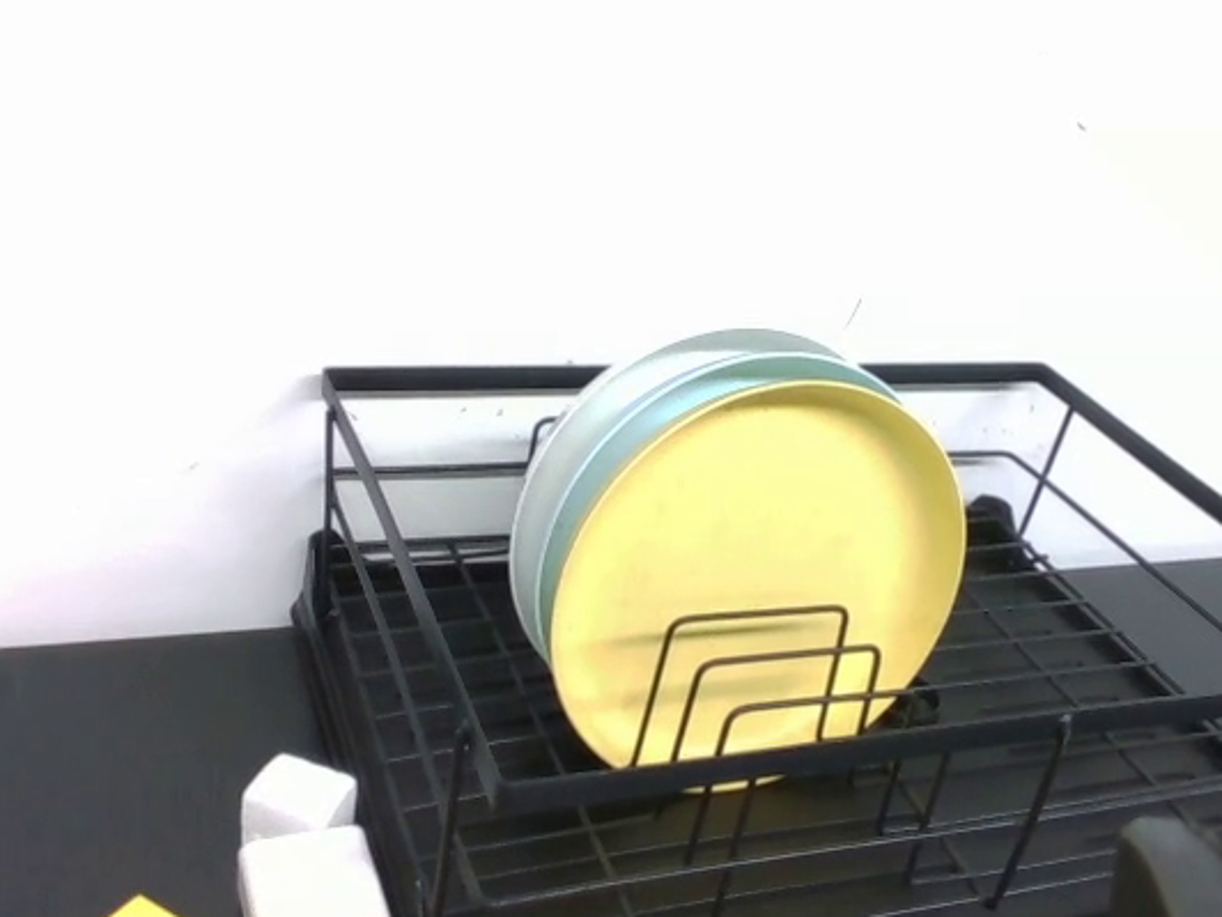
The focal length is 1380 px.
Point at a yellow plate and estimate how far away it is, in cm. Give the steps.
Location: (756, 555)
Edges: (552, 635), (957, 492)
Span in the image = √((957 − 552)² + (635 − 492)²) = 430 px
True span ≈ 19.8 cm
Depth = focal length × true span ÷ span in the image = 1380 × 19.8 ÷ 430 = 63.5 cm
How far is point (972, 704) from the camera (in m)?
0.75
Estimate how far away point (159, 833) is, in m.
0.59
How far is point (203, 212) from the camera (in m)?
0.62
